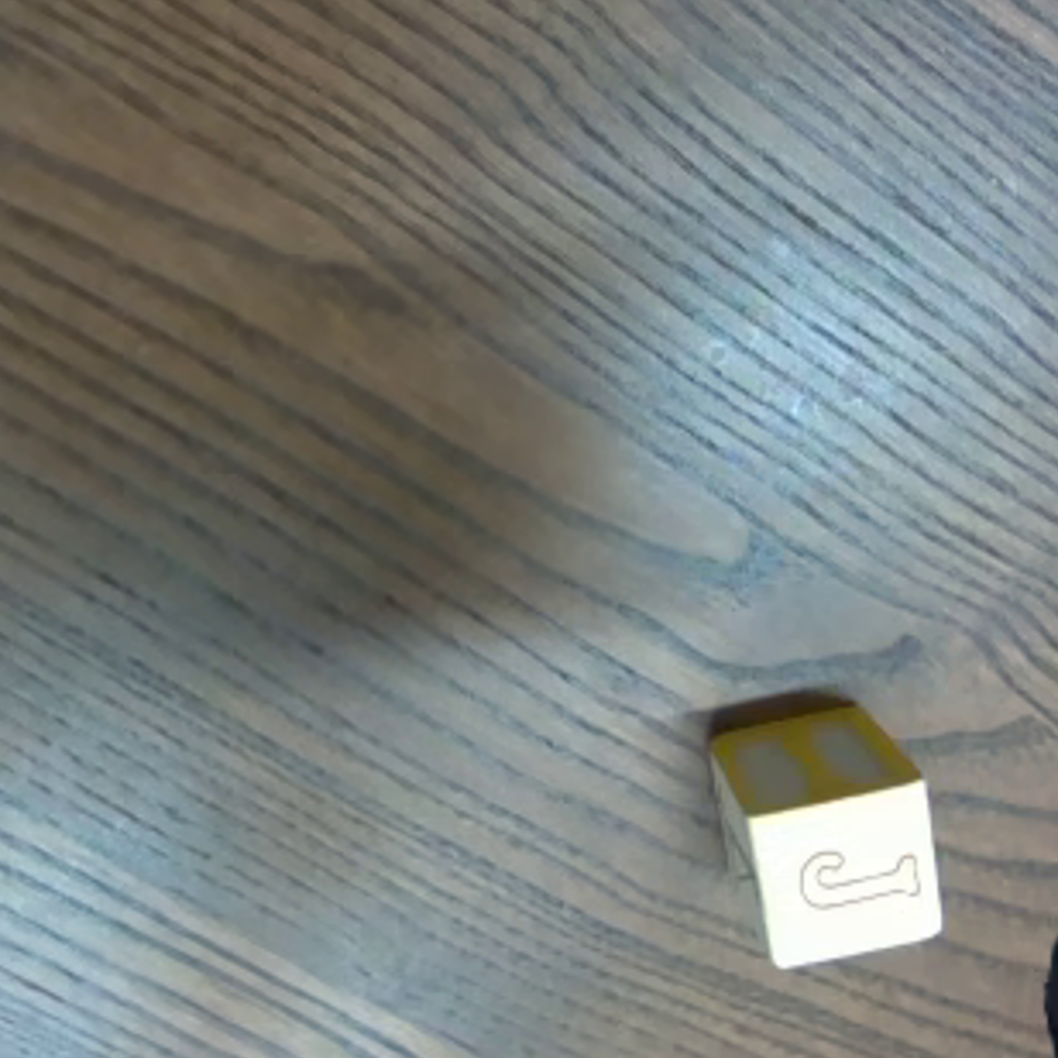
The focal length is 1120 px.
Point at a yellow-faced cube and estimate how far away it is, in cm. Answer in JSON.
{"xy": [815, 781], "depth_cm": 18.7}
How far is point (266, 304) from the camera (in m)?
0.186
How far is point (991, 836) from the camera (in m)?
0.217
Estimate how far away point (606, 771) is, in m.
0.211
